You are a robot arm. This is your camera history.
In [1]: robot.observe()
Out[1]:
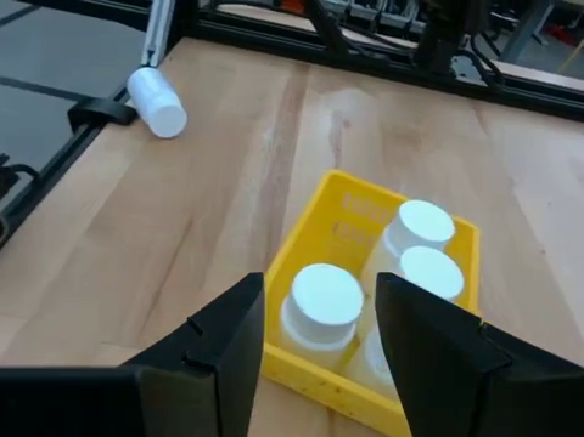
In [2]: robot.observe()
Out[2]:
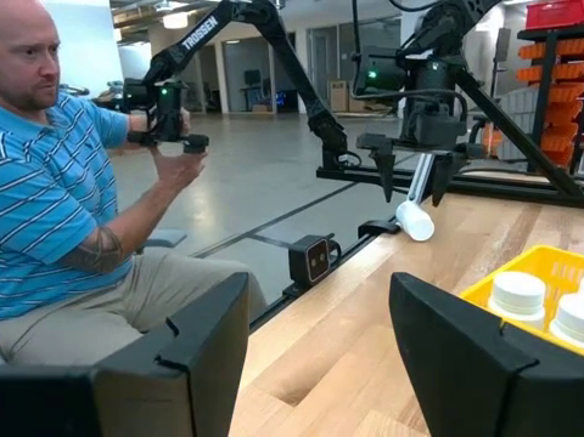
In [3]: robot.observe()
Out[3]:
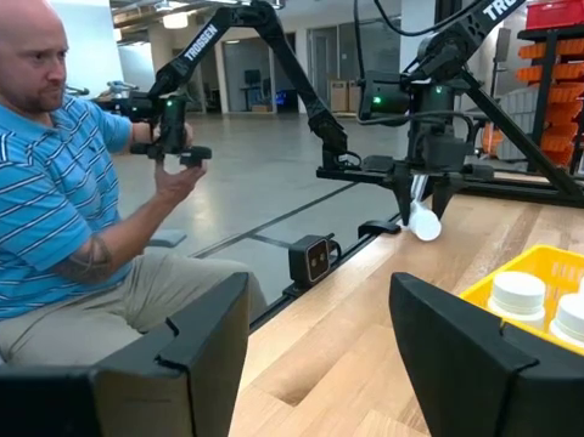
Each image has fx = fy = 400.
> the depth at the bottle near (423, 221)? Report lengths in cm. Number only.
56.5
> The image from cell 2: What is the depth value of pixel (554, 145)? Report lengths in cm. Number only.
236.2
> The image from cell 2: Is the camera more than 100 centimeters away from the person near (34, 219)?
No
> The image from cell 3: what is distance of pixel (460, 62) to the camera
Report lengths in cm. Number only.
53.8
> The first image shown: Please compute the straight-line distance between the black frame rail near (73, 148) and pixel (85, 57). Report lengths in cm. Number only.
219.8
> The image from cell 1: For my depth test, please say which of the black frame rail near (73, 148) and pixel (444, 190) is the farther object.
pixel (444, 190)
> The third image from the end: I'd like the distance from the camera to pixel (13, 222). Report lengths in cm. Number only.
27.3
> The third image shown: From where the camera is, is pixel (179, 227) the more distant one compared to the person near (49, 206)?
Yes
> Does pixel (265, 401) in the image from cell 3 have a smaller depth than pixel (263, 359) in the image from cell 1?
No
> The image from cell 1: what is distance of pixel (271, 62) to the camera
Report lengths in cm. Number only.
54.0
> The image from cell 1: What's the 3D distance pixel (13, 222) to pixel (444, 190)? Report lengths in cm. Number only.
37.4
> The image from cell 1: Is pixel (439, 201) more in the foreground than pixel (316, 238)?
No
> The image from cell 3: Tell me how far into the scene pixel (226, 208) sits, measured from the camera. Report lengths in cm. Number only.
345.5
